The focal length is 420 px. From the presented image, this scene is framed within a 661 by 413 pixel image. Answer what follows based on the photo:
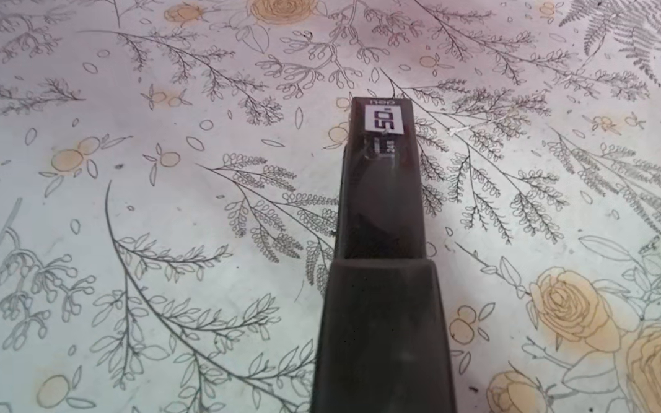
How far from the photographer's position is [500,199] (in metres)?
0.169

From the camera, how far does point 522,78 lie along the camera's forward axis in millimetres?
210

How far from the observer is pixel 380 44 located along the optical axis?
233 mm

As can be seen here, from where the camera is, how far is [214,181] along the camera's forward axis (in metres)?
0.187

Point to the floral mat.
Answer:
(137, 234)

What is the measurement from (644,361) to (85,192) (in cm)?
22.1

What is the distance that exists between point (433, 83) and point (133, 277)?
157 mm

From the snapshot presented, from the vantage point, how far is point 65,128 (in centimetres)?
21.2

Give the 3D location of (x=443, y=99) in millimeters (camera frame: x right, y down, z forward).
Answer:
(59, -50, 205)

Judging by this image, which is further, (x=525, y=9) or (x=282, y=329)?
(x=525, y=9)

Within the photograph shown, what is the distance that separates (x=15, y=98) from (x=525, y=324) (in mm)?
247

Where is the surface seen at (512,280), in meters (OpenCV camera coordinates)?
(0.069, 0.026, 0.148)

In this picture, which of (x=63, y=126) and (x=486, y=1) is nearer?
(x=63, y=126)

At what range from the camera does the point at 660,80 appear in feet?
0.662

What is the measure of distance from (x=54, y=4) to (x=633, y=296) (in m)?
0.329

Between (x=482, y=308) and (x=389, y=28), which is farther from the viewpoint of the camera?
(x=389, y=28)

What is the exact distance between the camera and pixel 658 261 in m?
0.145

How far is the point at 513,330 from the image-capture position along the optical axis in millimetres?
137

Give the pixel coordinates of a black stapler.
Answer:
[380,208]
